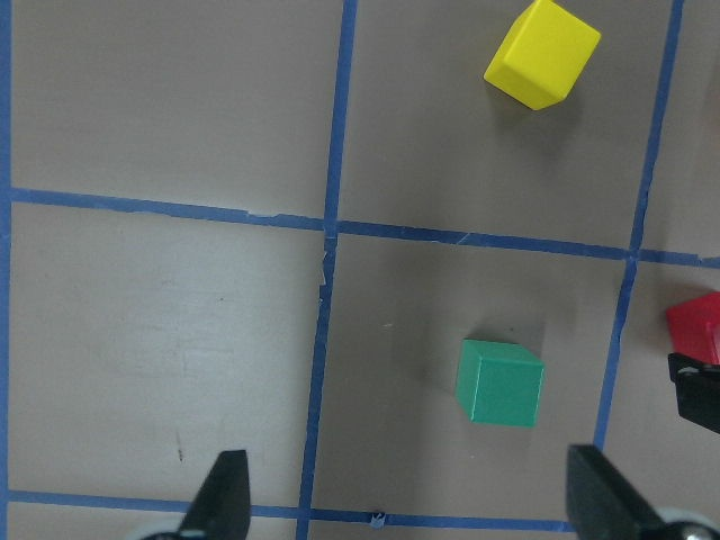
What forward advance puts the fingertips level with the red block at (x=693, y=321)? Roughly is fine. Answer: Around 9in.
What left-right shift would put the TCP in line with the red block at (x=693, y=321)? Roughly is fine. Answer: Right: 9in.
